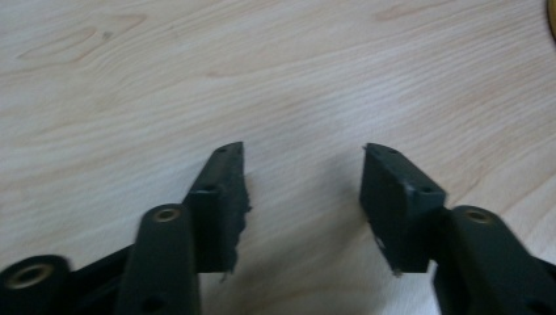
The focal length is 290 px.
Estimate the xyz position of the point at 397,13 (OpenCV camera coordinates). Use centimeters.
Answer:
(6.5, -7.8, 15.4)

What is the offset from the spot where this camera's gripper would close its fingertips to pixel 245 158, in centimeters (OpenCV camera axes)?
(-2.3, -0.7, 0.6)

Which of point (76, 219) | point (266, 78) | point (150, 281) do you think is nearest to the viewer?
point (150, 281)

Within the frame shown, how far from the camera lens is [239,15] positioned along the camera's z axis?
15.2 cm

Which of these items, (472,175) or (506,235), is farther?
(472,175)

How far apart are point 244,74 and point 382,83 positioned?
0.07 meters

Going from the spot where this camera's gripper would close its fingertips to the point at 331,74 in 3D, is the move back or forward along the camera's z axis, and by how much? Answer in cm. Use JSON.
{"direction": "forward", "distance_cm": 2.3}

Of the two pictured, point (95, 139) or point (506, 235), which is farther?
point (95, 139)

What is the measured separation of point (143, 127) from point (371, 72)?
109 mm

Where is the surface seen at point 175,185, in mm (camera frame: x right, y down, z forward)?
(-42, 11, 115)

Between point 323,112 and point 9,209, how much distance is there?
0.13 m

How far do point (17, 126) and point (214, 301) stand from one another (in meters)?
0.12

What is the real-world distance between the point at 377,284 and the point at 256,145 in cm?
7.0

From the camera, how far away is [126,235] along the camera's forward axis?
0.11 metres

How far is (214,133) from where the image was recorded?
124 mm

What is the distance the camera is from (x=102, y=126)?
0.13 m

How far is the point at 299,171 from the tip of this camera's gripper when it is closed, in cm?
0.4

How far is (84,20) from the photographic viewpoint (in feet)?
0.49

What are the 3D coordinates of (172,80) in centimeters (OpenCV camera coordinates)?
(-5.0, -3.7, 13.5)

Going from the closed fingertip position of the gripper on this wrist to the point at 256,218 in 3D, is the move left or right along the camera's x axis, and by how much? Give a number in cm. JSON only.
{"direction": "left", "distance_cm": 1.8}

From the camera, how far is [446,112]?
12.9 centimetres

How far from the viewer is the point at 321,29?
5.84 inches

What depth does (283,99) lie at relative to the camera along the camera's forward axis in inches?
5.17

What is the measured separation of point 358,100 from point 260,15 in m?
0.07

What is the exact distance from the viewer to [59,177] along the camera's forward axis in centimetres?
11.6

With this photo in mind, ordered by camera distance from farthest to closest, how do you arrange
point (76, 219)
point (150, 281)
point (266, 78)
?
1. point (266, 78)
2. point (76, 219)
3. point (150, 281)
